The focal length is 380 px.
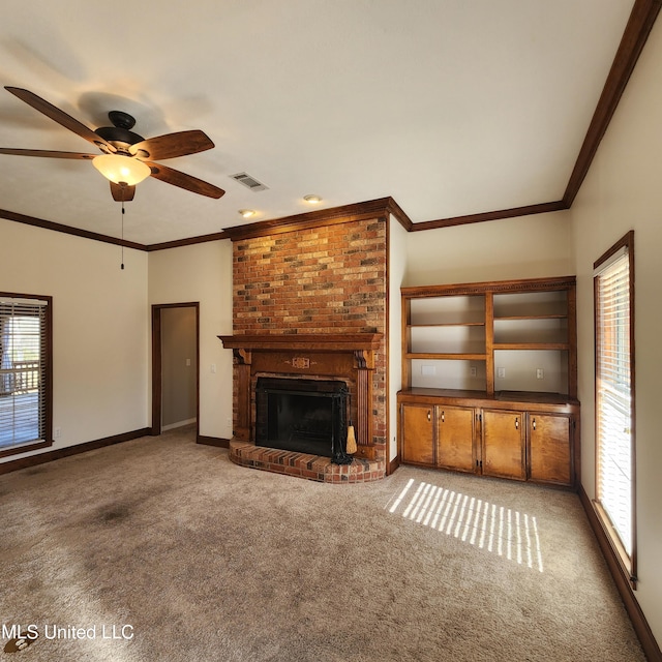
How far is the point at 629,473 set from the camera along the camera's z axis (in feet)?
6.83

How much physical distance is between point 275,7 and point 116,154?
4.47 feet

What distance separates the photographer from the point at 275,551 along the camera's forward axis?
2.56 m

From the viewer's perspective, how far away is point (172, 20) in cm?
168

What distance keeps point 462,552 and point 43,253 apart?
530 centimetres

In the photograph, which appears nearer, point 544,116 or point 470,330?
point 544,116

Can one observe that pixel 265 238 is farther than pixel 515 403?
Yes

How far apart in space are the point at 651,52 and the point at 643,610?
2.54m

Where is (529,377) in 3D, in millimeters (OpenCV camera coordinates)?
(2167, 504, 4156)

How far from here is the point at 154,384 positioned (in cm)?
572

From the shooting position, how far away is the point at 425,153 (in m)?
2.91

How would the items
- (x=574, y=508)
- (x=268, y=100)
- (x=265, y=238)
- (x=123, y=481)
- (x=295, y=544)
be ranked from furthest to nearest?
(x=265, y=238)
(x=123, y=481)
(x=574, y=508)
(x=295, y=544)
(x=268, y=100)

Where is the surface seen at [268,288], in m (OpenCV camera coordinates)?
(-0.77, -0.53, 4.66)

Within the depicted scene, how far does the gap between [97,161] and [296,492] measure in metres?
3.04

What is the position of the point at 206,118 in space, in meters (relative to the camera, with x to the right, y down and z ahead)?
(-0.79, -1.36, 2.42)

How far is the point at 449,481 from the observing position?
12.5ft

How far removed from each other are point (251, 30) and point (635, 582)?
127 inches

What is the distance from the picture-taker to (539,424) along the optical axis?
363 centimetres

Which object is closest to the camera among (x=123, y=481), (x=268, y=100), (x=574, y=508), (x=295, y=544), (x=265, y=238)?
(x=268, y=100)

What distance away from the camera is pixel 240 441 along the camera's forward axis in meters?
4.65

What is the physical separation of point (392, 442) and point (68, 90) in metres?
3.85

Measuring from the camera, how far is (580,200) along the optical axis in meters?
3.38

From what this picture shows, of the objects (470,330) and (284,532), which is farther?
(470,330)
